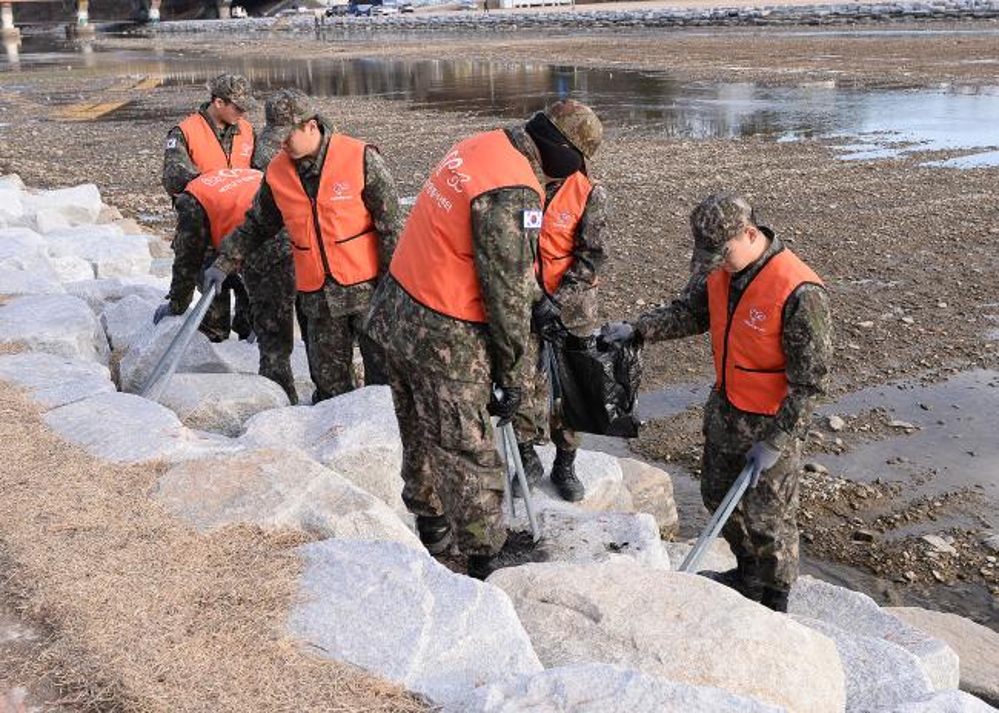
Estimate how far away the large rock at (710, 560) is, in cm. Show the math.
Edge pixels: (668, 558), (734, 555)
Real size ≈ 31.8 cm
Size in pixels = √((734 − 668)² + (558 − 555)²) = 66 px
Focal length ≈ 1080 px
Distance from the camera = focal length × real size ÷ size in pixels = 1080 × 31.8 ÷ 66 = 520.4 cm
